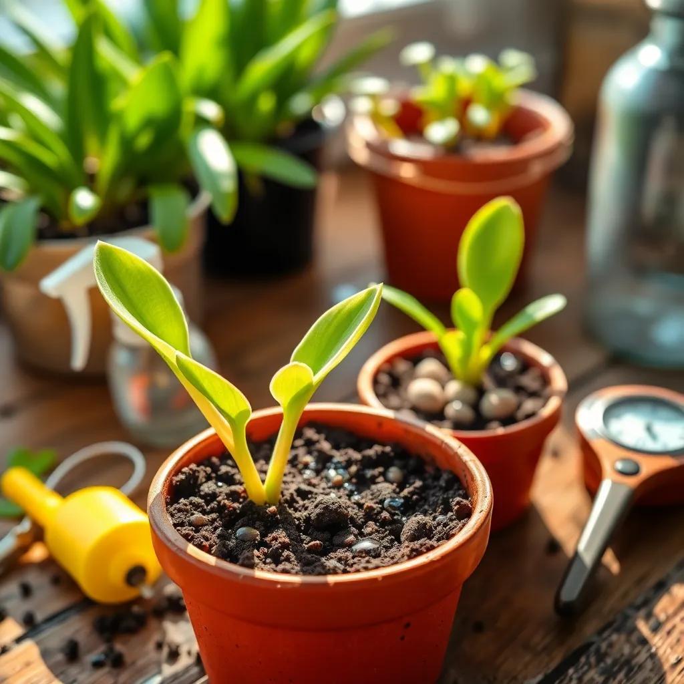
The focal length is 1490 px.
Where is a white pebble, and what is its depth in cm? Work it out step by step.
Location: (497, 404)
Edges: (479, 410), (517, 398)
Size in pixels = √((517 - 479)² + (410 - 398)²) = 40 px
Real size ≈ 1.6 cm
Distance = focal length · real size / size in pixels = 1490 · 1.6 / 40 = 59.6 cm
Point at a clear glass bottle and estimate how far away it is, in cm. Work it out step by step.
Location: (153, 389)
Edges: (117, 319), (177, 445)
Size in pixels = √((177 - 117)² + (445 - 319)²) = 140 px
Real size ≈ 6.0 cm
Distance = focal length · real size / size in pixels = 1490 · 6.0 / 140 = 63.9 cm
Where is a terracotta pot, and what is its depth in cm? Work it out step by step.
Location: (455, 189)
Edges: (383, 232), (570, 123)
Size in pixels = √((570 - 383)² + (232 - 123)²) = 216 px
Real size ≈ 10.7 cm
Distance = focal length · real size / size in pixels = 1490 · 10.7 / 216 = 73.8 cm
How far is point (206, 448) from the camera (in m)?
0.535
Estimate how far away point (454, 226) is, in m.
0.736
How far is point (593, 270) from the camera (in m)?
0.721
